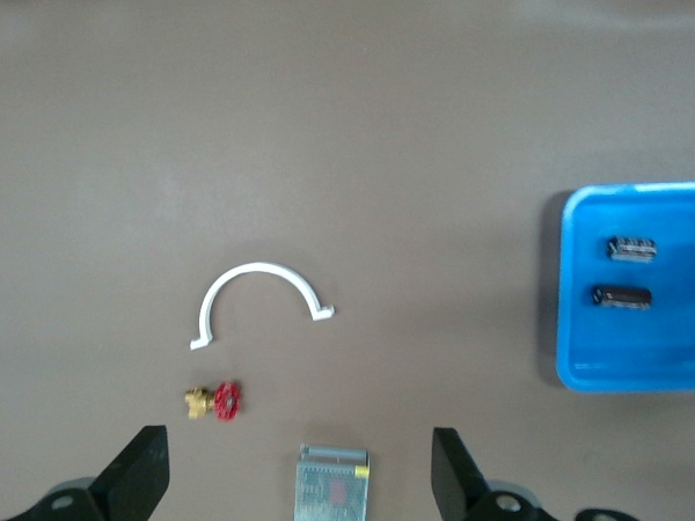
the white curved bracket depth along approach from the gripper tips:
42.9 cm
